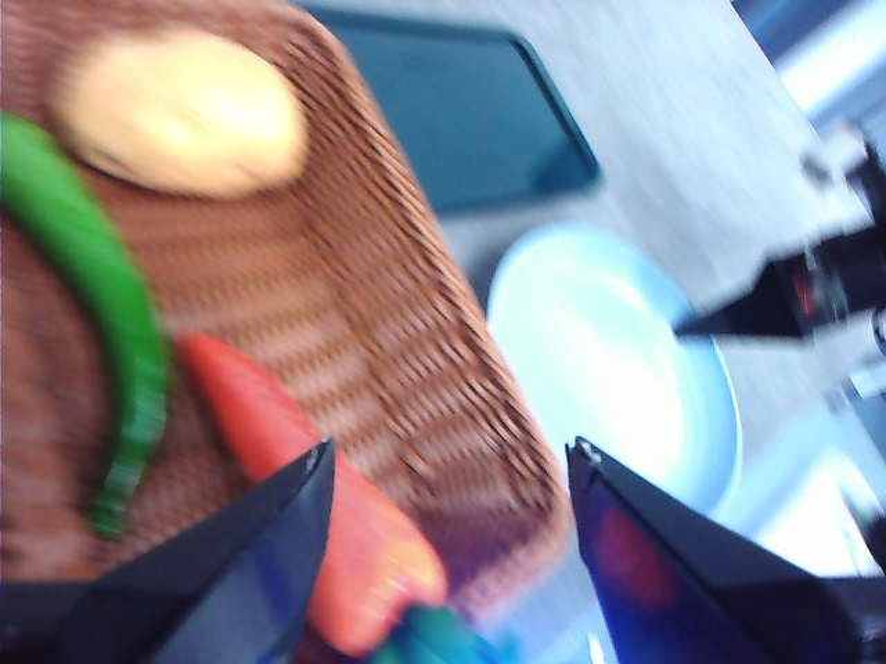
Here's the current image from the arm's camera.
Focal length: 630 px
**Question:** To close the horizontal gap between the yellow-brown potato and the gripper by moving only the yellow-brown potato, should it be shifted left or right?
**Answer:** Right

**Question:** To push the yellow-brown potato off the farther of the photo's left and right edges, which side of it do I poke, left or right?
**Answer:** Left

